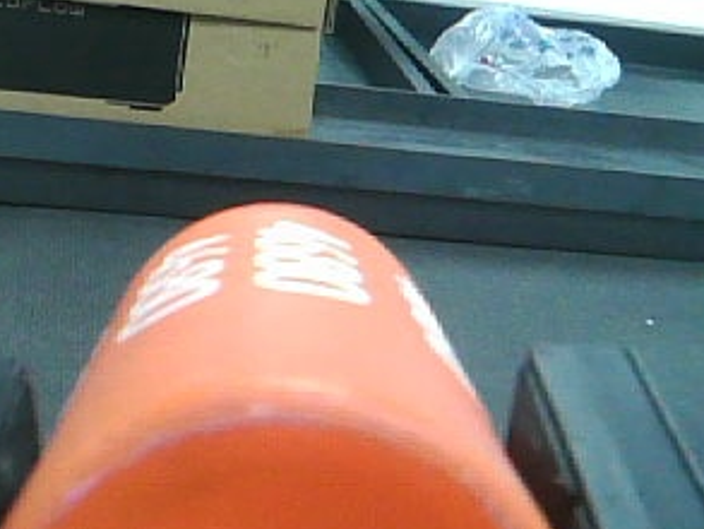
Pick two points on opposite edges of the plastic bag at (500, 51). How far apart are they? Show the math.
Physical span ≈ 26.0 cm
Edge pixels: (435, 40), (620, 71)
Span in the image = √((620 - 435)² + (71 - 40)²) = 188 px
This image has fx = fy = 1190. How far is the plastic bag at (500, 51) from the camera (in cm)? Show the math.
Distance from the camera = focal length × physical span / span in the image = 1190 × 26.0 / 188 = 164.6 cm
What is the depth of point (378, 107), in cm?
118.2
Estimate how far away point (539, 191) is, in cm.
96.5
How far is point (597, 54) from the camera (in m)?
1.706
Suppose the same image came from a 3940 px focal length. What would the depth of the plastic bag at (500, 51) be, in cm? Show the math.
Distance from the camera = focal length × physical span / span in the image = 3940 × 26.0 / 188 = 544.9 cm
